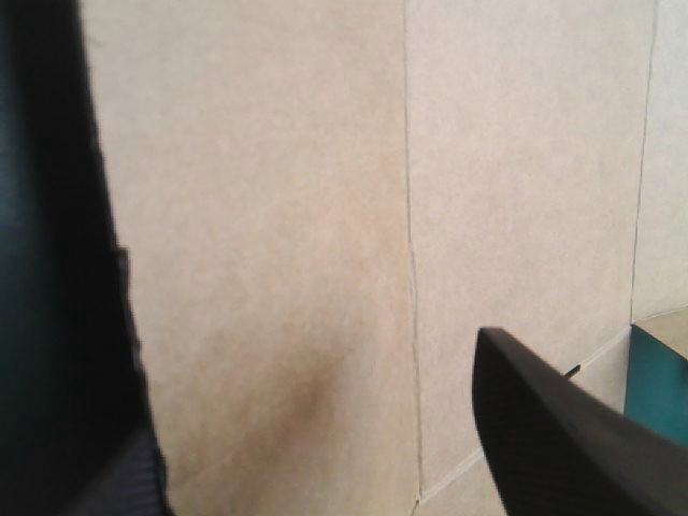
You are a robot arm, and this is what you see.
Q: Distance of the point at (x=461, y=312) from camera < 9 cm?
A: Nope
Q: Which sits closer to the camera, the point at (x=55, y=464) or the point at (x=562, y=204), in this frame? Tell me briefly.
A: Looks like the point at (x=55, y=464).
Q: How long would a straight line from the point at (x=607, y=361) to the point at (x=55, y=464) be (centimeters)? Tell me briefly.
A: I get 30 cm.
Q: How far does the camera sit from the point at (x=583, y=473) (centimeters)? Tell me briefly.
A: Close to 7 cm.
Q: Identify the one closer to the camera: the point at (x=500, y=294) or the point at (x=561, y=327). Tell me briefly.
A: Going with the point at (x=500, y=294).
